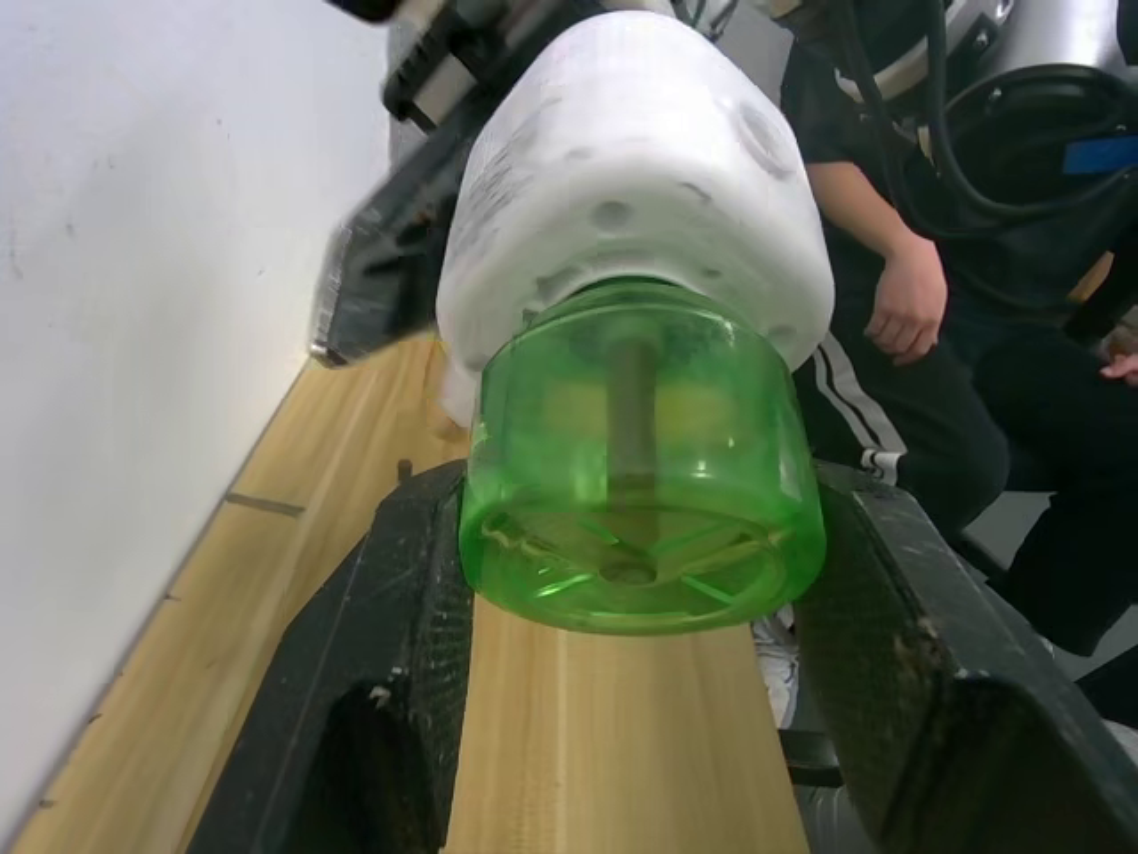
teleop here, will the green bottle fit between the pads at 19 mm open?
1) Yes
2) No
2)
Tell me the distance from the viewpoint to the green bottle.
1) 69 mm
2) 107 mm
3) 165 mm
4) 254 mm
1)
